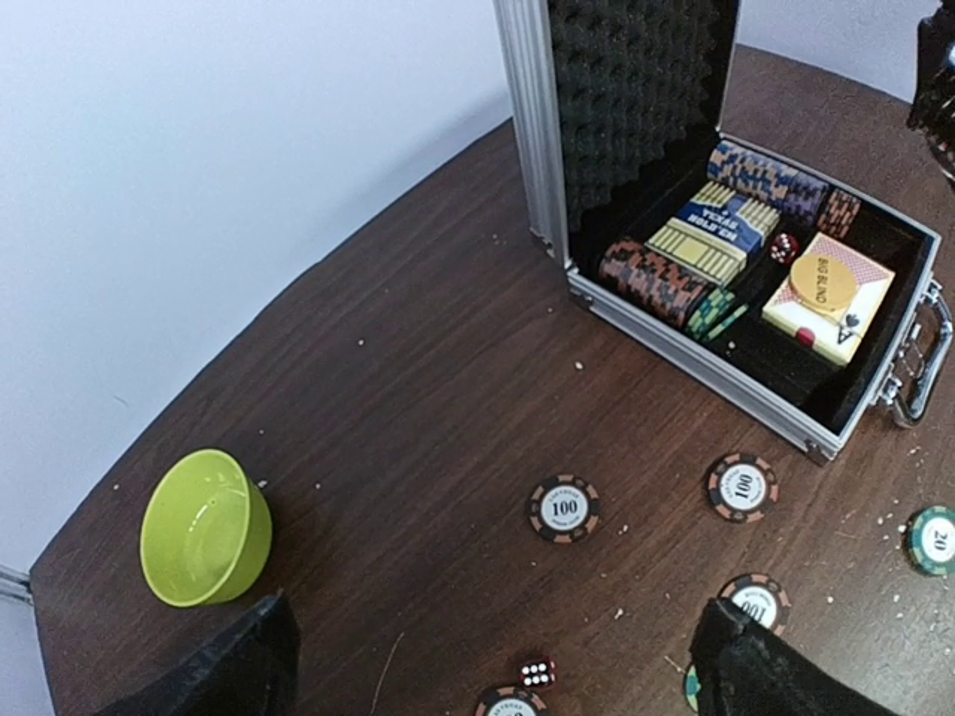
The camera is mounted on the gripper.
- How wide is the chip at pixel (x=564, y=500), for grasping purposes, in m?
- About 0.041 m across.
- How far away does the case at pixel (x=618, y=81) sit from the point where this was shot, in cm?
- Its depth is about 25.6 cm.
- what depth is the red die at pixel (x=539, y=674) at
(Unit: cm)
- I'd say 22.4 cm.
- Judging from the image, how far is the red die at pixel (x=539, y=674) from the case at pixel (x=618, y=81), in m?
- Roughly 0.332 m in a straight line.
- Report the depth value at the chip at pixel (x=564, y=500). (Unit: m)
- Approximately 0.279 m.
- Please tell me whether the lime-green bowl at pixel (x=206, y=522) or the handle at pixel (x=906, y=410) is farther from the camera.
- That's the lime-green bowl.
